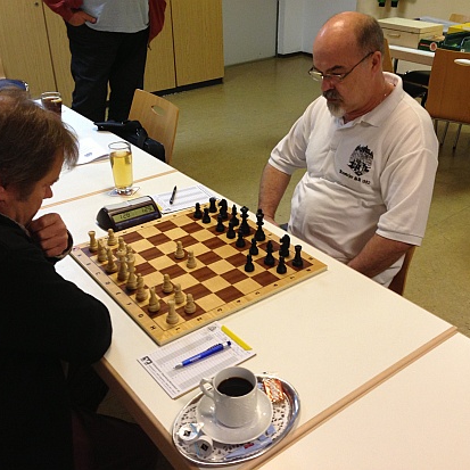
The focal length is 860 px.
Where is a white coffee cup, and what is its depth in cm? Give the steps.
Pixel: (232, 396)
Edges: (223, 369), (244, 425)
Apparent span = √((244 - 223)² + (425 - 369)²) = 60 px
Actual span ≈ 9.8 cm
Distance from the camera = focal length · actual span / apparent span = 860 · 9.8 / 60 = 140.5 cm
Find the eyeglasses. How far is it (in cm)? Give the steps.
Pixel: (335, 76)
Edges: (312, 77), (374, 51)
Apparent span = √((374 - 312)² + (77 - 51)²) = 67 px
Actual span ≈ 16.8 cm
Distance from the camera = focal length · actual span / apparent span = 860 · 16.8 / 67 = 215.6 cm
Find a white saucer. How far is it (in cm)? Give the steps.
Pixel: (235, 433)
Edges: (199, 422), (271, 420)
Apparent span = √((271 - 199)² + (422 - 420)²) = 72 px
Actual span ≈ 11.9 cm
Distance from the camera = focal length · actual span / apparent span = 860 · 11.9 / 72 = 142.1 cm
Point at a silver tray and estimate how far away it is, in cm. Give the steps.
Pixel: (222, 448)
Edges: (179, 450), (299, 409)
Apparent span = √((299 - 179)² + (450 - 409)²) = 127 px
Actual span ≈ 21.4 cm
Distance from the camera = focal length · actual span / apparent span = 860 · 21.4 / 127 = 144.9 cm
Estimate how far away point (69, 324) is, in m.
1.50
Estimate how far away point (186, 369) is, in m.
1.54
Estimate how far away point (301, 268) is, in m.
1.80
